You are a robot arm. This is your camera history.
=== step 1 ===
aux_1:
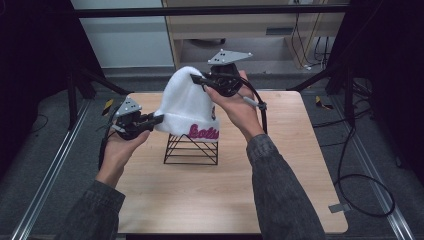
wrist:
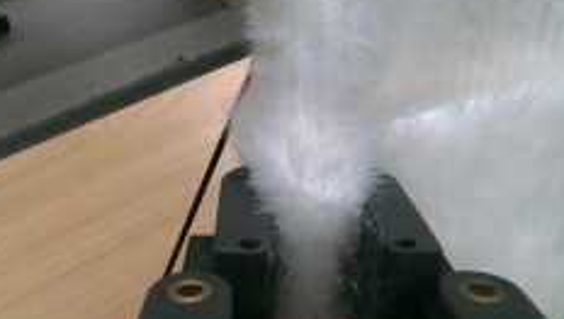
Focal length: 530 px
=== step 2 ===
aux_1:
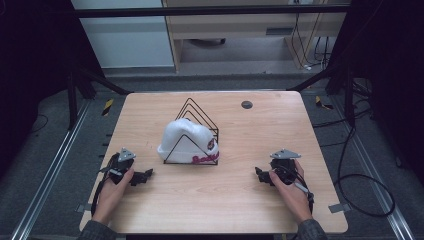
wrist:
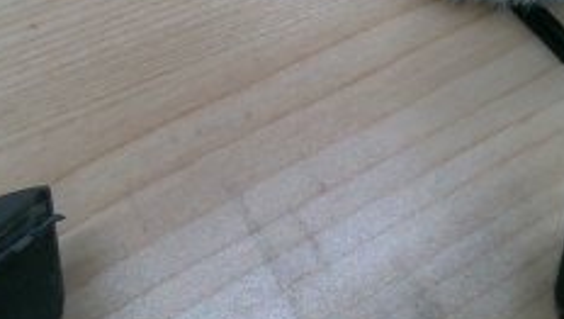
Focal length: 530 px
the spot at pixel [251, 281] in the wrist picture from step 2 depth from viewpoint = 10.0 centimetres
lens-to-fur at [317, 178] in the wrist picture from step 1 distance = 9.1 centimetres
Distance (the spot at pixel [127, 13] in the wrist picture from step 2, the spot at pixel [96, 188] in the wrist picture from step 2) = 4.8 centimetres
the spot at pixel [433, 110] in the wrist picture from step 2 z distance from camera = 12.0 centimetres
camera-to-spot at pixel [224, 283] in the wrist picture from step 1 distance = 7.0 centimetres
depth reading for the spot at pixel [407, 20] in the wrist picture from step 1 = 9.3 centimetres
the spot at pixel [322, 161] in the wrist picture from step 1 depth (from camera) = 9.2 centimetres
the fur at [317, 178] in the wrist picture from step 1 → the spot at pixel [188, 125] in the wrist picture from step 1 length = 37.1 centimetres
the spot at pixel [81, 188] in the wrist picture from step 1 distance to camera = 39.1 centimetres
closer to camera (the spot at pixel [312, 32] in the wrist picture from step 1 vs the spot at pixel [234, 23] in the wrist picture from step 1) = the spot at pixel [312, 32] in the wrist picture from step 1
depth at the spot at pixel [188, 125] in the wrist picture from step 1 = 45.0 centimetres
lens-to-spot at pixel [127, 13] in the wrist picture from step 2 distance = 13.1 centimetres
